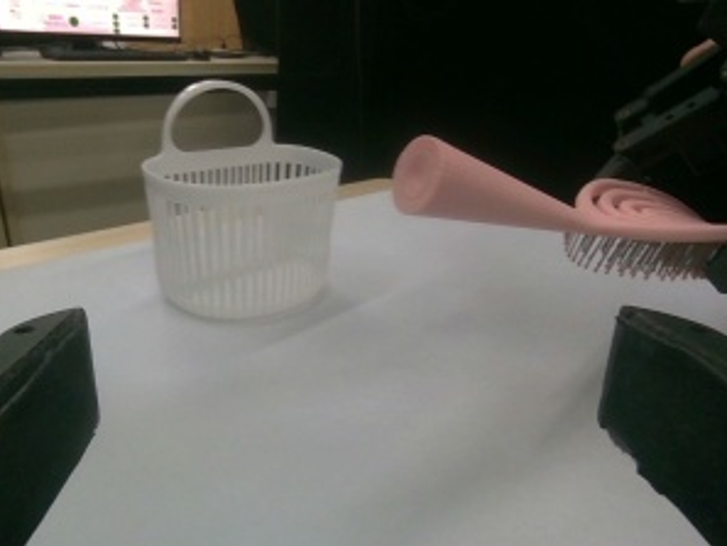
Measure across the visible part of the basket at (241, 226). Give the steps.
Physical size ≈ 12.4 cm
Edge pixels: (144, 190), (333, 215)
Apparent size = √((333 − 144)² + (215 − 190)²) = 191 px
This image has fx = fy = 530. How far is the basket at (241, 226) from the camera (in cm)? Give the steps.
Distance = focal length × physical size / apparent size = 530 × 12.4 / 191 = 34.4 cm
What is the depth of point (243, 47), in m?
2.127
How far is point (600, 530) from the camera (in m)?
0.217
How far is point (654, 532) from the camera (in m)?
0.217
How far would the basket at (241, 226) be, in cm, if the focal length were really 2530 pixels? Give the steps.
Distance = focal length × physical size / apparent size = 2530 × 12.4 / 191 = 164.3 cm
